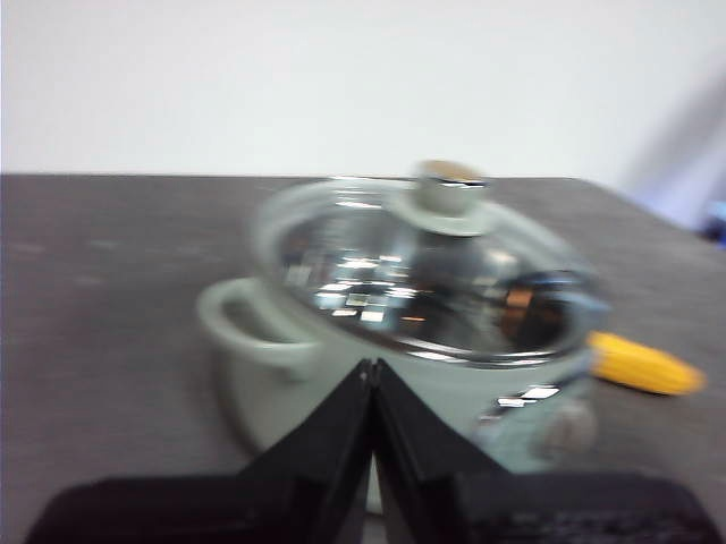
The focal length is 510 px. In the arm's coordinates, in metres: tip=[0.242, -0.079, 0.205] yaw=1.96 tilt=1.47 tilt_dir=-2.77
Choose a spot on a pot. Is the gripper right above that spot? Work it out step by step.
Pot: pixel (323, 312)
Where the gripper would land: below the picture
Offset right in the picture ≈ -0.016 m
Offset up in the picture ≈ 0.118 m
Picture right, in the arm's axes = (cos(yaw), sin(yaw)) = (cos(1.96), sin(1.96)) = (-0.379, 0.925)
Picture up, in the arm's axes = (-sin(yaw), cos(yaw)) = (-0.925, -0.379)
Move = offset right × picture right + offset up × picture up = -0.016 × (-0.379, 0.925) + 0.118 × (-0.925, -0.379) = (-0.103, -0.060) m
New position = tip + move = (0.242, -0.079) + (-0.103, -0.060) = (0.139, -0.139) m
Length of the move = √((-0.103)² + (-0.060)²) = 0.119 m
Lined up (within 0.02 m)? 0.119 ≥ 0.02, so no
